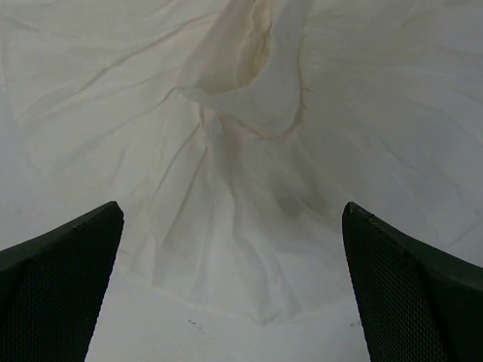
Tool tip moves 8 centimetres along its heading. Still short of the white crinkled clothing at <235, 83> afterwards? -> Yes
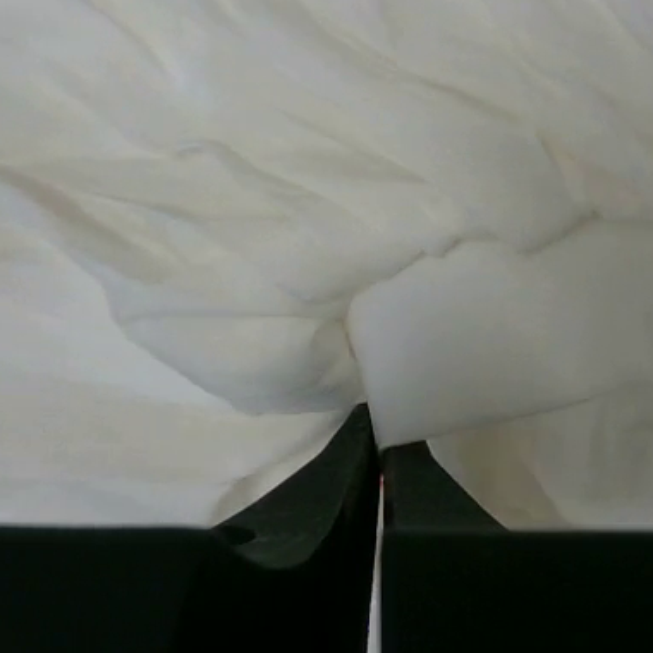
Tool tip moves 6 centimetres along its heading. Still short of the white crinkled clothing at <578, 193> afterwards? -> No
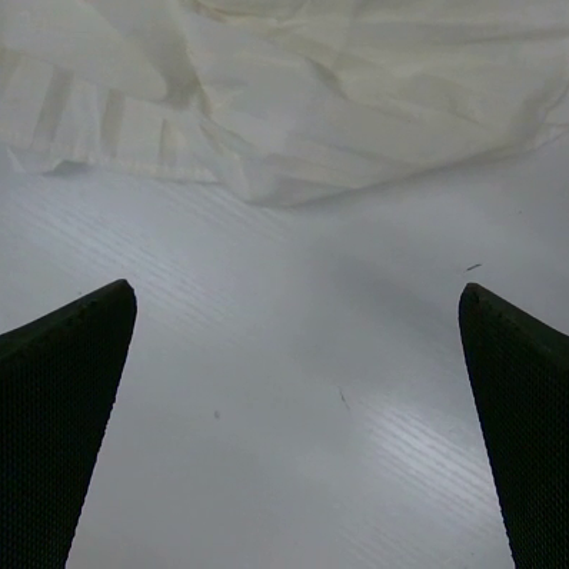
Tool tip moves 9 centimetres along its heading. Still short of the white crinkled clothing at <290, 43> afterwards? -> Yes
